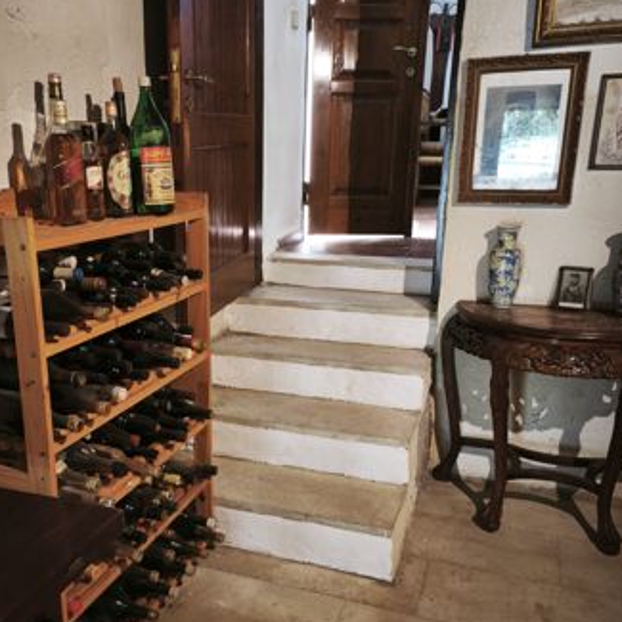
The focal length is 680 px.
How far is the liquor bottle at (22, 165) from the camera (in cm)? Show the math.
Opposite edges: (15, 122), (26, 216)
Actual size ≈ 21.8 cm
Size in pixels = √((26 − 15)² + (216 − 122)²) = 95 px
Depth = focal length × actual size / size in pixels = 680 × 21.8 / 95 = 156.0 cm
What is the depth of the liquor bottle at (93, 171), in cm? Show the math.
Opposite edges: (89, 122), (97, 220)
Actual size ≈ 24.7 cm
Size in pixels = √((97 − 89)² + (220 − 122)²) = 98 px
Depth = focal length × actual size / size in pixels = 680 × 24.7 / 98 = 171.4 cm
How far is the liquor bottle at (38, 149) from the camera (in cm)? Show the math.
Opposite edges: (38, 81), (38, 217)
Actual size ≈ 32.9 cm
Size in pixels = 217 − 81 = 136 px
Depth = focal length × actual size / size in pixels = 680 × 32.9 / 136 = 164.5 cm
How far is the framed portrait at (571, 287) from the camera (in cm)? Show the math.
Opposite edges: (573, 265), (573, 309)
Actual size ≈ 14.3 cm
Size in pixels = 309 − 265 = 44 px
Depth = focal length × actual size / size in pixels = 680 × 14.3 / 44 = 221.0 cm
